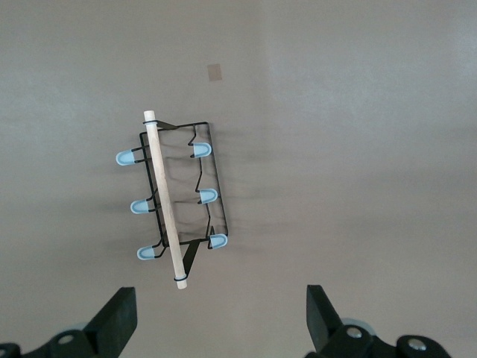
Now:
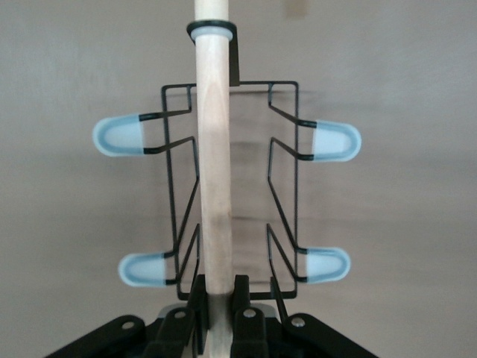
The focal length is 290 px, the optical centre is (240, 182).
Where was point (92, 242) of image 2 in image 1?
[102, 223]
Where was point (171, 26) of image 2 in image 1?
[145, 88]
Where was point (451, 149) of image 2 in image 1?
[311, 146]
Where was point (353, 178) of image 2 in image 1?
[259, 167]
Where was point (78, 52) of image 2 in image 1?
[90, 106]
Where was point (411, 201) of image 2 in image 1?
[294, 178]
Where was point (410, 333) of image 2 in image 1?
[308, 261]
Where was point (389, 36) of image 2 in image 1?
[267, 87]
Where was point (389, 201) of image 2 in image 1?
[282, 179]
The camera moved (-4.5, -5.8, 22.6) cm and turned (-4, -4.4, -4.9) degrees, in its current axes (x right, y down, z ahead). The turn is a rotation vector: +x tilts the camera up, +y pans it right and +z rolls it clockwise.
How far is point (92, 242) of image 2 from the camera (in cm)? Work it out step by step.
In image 1: (102, 223)
Lens distortion: small
With the camera's turn undone = (102, 223) rotated by (4, 4.4, 4.9) degrees = (127, 191)
Shift in y = 191 − 242 = -51 px
Pixels from centre = 191 − 182 = 9 px
Depth = (focal length × move down − pixels from centre × move ahead) ÷ shift = (290 × (-5.8) − 9 × 22.6) ÷ (-51) = (-1682 − 203.4) ÷ (-51) = -1885.4 ÷ (-51) = 37.0 cm
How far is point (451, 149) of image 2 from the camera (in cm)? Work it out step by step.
In image 1: (311, 146)
Lens distortion: small
With the camera's turn undone = (311, 146) rotated by (4, 4.4, 4.9) degrees = (340, 132)
Shift in x = 340 − 451 = -111 px
Pixels from centre = 340 − 240 = 100 px
Depth = (focal length × move right − pixels from centre × move ahead) ÷ shift = (290 × (-4.5) − 100 × 22.6) ÷ (-111) = (-1305 − 2260) ÷ (-111) = -3565 ÷ (-111) = 32.1 cm
